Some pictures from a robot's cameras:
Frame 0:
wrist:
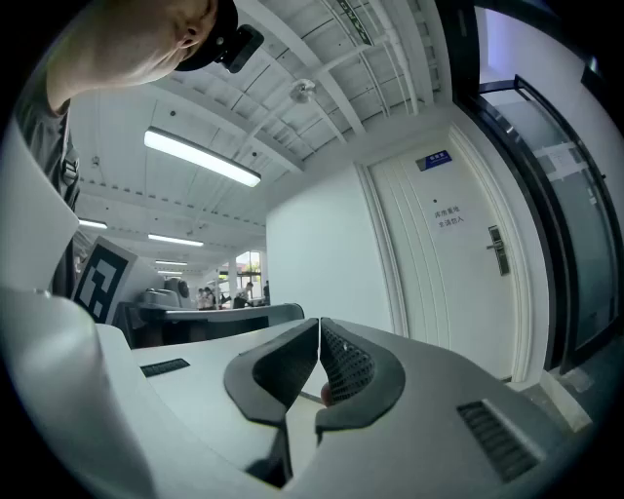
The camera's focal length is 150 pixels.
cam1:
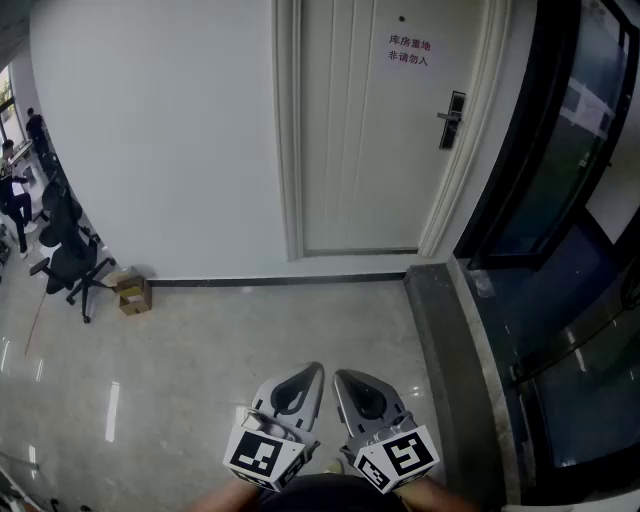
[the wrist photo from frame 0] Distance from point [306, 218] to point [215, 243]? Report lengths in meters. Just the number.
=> 3.18
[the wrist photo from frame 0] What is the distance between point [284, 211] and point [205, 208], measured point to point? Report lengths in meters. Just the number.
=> 1.75
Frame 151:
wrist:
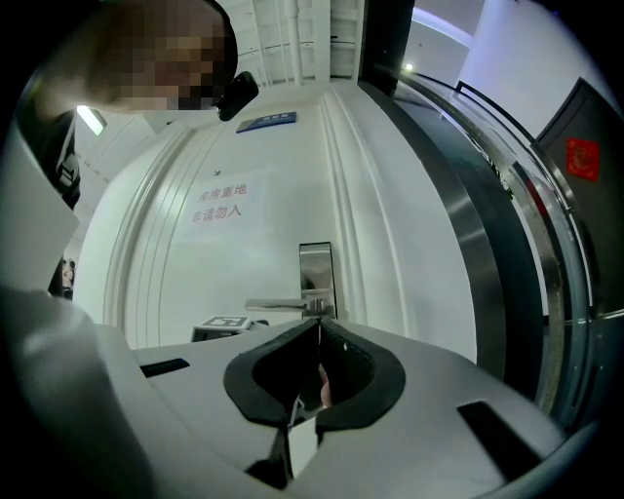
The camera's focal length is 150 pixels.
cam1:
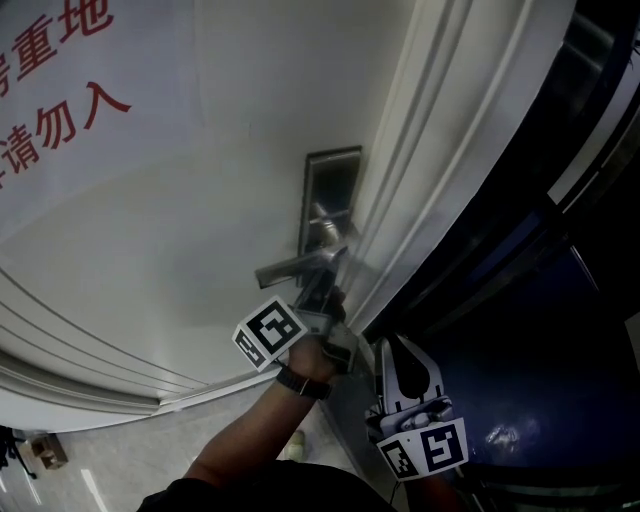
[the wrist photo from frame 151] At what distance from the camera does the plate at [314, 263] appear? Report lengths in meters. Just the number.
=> 0.31
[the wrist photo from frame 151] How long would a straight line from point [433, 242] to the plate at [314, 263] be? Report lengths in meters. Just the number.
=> 0.27
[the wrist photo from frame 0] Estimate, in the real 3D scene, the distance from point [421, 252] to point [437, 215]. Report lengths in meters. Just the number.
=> 0.29
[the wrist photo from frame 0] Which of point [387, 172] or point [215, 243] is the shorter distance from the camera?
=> point [387, 172]
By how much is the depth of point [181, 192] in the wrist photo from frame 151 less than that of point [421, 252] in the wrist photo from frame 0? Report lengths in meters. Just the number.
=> 0.47
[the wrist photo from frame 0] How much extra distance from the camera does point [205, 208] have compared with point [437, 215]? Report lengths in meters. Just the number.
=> 1.48
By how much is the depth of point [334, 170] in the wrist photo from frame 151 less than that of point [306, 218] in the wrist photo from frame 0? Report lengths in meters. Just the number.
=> 1.19
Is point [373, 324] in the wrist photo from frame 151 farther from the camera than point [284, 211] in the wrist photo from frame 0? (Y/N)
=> N
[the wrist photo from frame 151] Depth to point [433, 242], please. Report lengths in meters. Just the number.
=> 0.28
